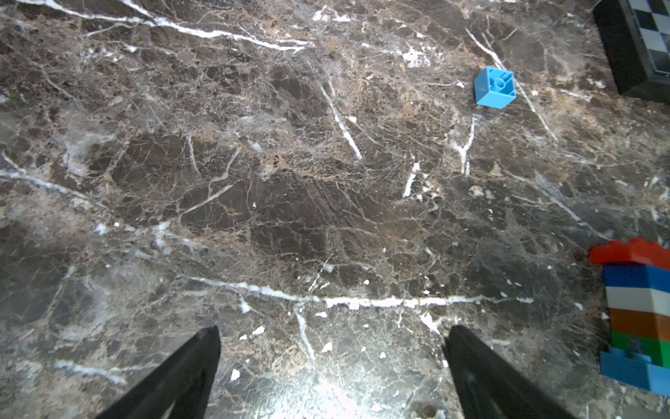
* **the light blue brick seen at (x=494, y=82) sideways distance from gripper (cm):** right: 17.9
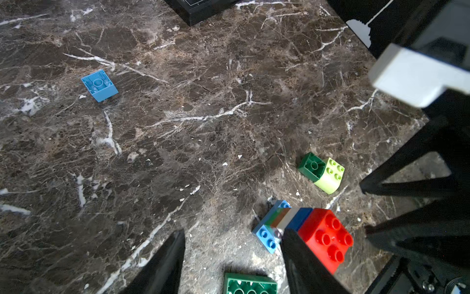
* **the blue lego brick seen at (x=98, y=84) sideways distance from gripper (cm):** left: 19.9
